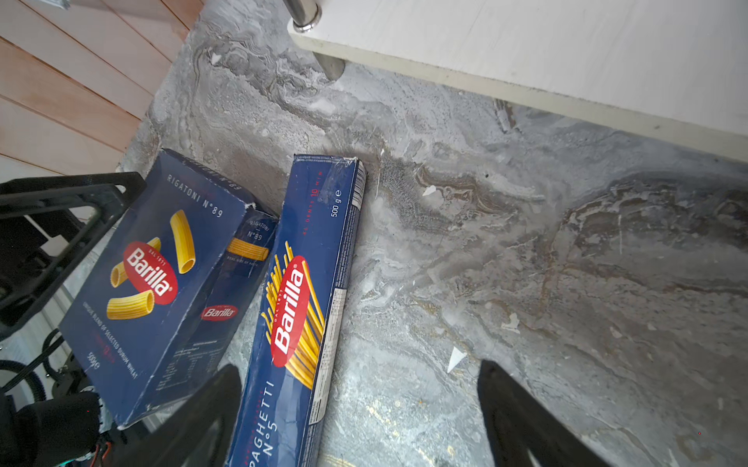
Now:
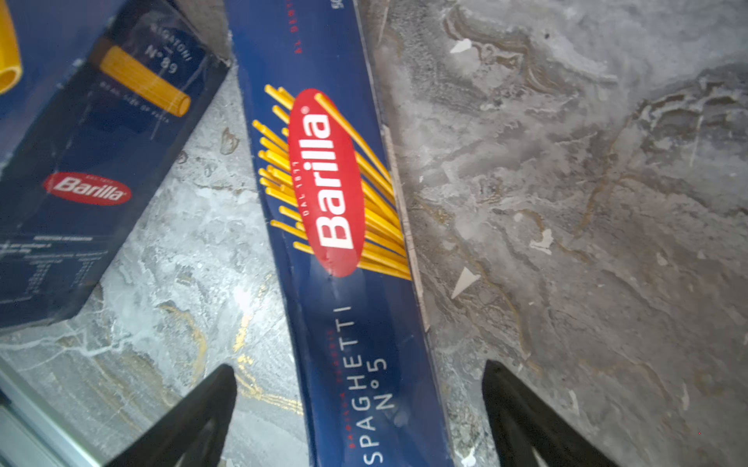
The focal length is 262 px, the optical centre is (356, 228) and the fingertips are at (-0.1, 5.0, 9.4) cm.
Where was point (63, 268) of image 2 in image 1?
[202, 361]
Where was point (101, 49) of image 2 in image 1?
[229, 243]
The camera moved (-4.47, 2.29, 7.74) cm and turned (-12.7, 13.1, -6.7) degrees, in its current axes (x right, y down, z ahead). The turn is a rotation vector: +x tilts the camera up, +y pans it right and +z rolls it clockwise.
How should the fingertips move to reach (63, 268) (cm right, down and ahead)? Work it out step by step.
Same point in image 1: (202, 361)
Lens distortion: small
Without the rotation = (202, 361) rotated by (12.7, -13.1, 6.7) degrees = (112, 288)
Parallax in x = 112 - 63 = 49 px
Pixels from centre = 112 - 356 = -244 px
Depth = (focal length * move right - pixels from centre * move ahead) / parallax = (262 * (-4.47) - (-244) * 7.74) / 49 = (-1171.14 - (-1888.56)) / 49 = 717.42 / 49 = 14.6 cm
Right of the camera ≈ -16.4 cm
Down from the camera ≈ 2.1 cm
From the fingertips = (right, down, depth) - fingertips = (-16.4, 2.1, 14.6) - (-0.1, 5.0, 9.4) = (-16.3, -2.9, 5.2) cm
Between the fingers? no
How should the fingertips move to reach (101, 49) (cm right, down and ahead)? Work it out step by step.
Same point in image 1: (229, 243)
Lens distortion: small, but non-square pixels can throw off triangulation
Depth ≈ 11.0 cm
Right of the camera ≈ -10.7 cm
Down from the camera ≈ -7.2 cm
From the fingertips = (right, down, depth) - fingertips = (-10.7, -7.2, 11.0) - (-0.1, 5.0, 9.4) = (-10.6, -12.2, 1.6) cm
Between the fingers? no
